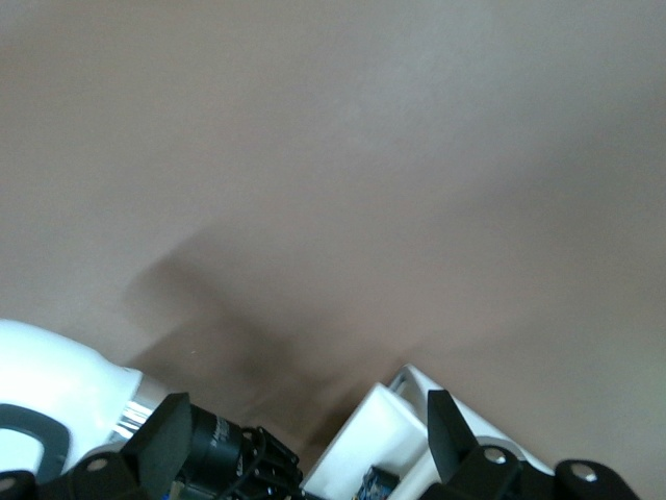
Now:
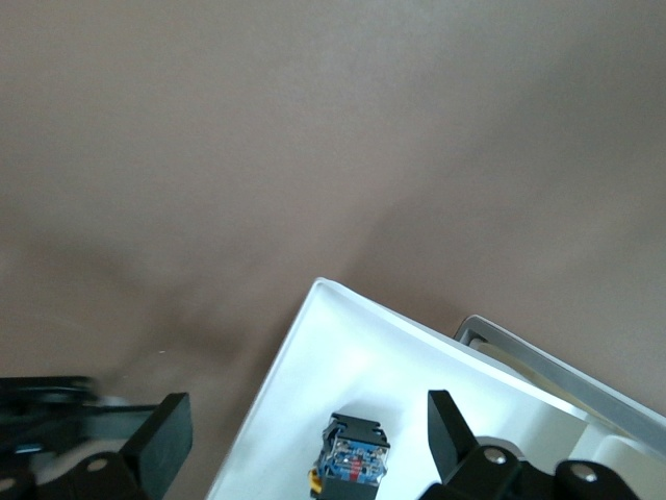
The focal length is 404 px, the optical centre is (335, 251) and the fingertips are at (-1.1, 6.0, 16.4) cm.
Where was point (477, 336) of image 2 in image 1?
[404, 379]
